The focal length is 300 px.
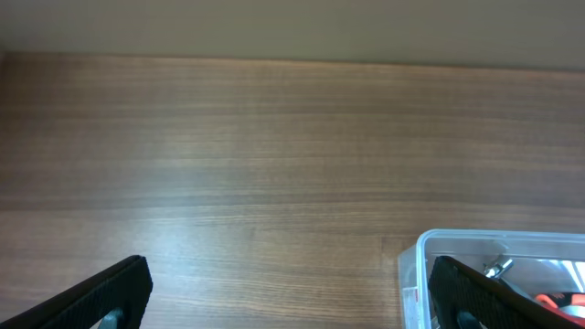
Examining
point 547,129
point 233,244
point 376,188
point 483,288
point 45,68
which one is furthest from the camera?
point 45,68

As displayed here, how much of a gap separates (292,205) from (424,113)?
0.246m

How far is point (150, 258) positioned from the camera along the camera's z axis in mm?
378

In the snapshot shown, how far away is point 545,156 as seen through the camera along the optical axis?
16.50 inches

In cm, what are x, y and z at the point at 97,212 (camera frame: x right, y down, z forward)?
(-26.9, 6.4, 40.3)

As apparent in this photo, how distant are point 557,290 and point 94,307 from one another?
1.553 feet

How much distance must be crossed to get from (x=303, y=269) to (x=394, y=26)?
36.2 cm

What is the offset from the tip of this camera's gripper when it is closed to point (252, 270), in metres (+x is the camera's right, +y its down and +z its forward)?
(-0.050, 0.097, 0.274)

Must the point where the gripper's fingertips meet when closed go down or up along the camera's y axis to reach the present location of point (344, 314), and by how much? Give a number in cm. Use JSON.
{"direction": "down", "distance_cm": 14.2}

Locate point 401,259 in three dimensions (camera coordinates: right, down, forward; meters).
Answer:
(0.126, 0.109, 0.345)

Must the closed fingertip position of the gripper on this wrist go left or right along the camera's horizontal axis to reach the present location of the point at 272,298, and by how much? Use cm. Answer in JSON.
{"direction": "left", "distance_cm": 2.4}

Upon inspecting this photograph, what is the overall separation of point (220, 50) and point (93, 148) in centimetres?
24.9

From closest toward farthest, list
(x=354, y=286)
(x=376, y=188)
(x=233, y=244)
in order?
(x=354, y=286) → (x=233, y=244) → (x=376, y=188)

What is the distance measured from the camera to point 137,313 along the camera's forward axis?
8.8cm

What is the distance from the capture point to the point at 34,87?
0.491 m

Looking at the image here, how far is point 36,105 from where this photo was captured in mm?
477

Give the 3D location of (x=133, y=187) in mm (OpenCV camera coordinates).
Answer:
(-225, 31, 416)

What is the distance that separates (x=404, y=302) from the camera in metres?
0.324

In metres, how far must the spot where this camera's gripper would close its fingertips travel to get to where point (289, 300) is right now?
0.289

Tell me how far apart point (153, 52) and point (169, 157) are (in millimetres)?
203

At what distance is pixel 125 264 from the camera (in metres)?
0.084

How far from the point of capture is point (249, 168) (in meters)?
0.424

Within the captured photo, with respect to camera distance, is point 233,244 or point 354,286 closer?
point 354,286

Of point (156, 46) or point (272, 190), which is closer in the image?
point (272, 190)

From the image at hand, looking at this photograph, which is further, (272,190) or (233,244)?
(272,190)

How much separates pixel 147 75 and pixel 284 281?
39.7cm

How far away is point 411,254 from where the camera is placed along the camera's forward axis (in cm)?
30.0
